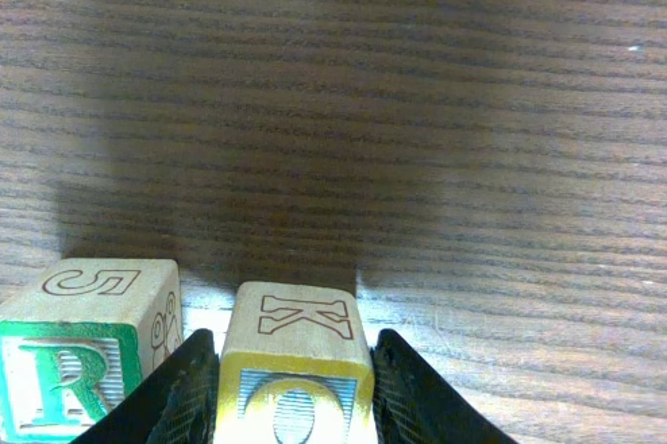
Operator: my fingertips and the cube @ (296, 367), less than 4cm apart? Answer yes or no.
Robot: Yes.
